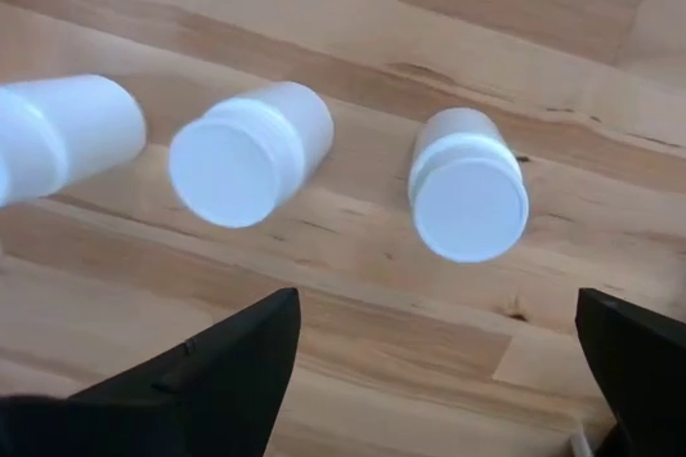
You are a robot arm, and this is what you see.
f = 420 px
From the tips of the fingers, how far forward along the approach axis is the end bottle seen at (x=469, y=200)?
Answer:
About 2.6 centimetres.
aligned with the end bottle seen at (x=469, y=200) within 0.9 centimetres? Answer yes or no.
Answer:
No.
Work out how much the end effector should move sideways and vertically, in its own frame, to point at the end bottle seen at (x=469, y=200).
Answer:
Right by 0.9 centimetres; up by 2.0 centimetres.
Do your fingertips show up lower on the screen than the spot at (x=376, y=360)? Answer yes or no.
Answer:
No.
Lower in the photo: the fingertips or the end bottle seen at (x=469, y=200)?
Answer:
The fingertips.
